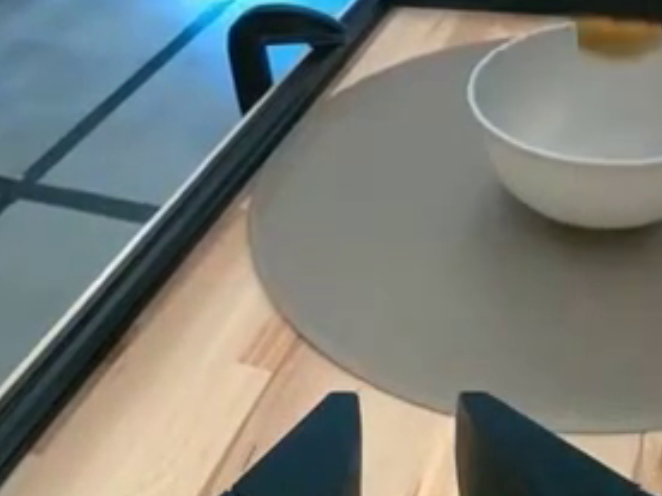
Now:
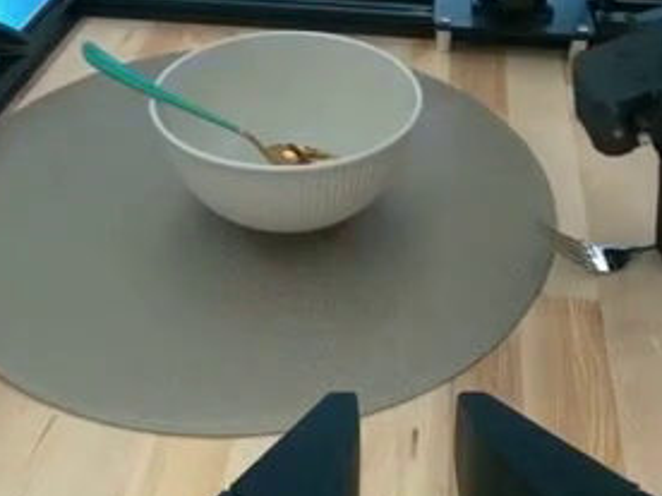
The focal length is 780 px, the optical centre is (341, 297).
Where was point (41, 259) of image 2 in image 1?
[352, 238]
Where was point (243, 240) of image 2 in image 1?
[549, 233]
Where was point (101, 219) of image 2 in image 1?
[409, 202]
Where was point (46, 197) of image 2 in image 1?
[358, 179]
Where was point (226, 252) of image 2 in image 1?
[531, 244]
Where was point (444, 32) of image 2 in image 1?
out of view
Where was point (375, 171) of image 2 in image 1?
out of view
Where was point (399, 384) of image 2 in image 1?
out of view
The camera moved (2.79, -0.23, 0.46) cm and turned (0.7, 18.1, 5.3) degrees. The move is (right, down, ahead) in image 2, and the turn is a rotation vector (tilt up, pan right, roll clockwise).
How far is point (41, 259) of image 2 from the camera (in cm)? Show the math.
In image 1: (352, 238)
Lens distortion: small
Without the rotation = (352, 238) rotated by (-0.7, -18.1, -5.3) degrees = (93, 256)
Shift in x = 93 - 41 = 52 px
Pixels from centre = 93 - 341 = -248 px
Depth = (focal length × move right - pixels from centre × move ahead) / shift = (780 × 2.79 - (-248) × 0.46) / 52 = (2176.2 - (-114.08)) / 52 = 2290.28 / 52 = 44.0 cm
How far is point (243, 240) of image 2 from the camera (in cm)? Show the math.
In image 1: (549, 233)
Lens distortion: small
Without the rotation = (549, 233) rotated by (-0.7, -18.1, -5.3) degrees = (292, 237)
Shift in x = 292 - 243 = 49 px
Pixels from centre = 292 - 341 = -49 px
Depth = (focal length × move right - pixels from centre × move ahead) / shift = (780 × 2.79 - (-49) × 0.46) / 49 = (2176.2 - (-22.54)) / 49 = 2198.74 / 49 = 44.9 cm
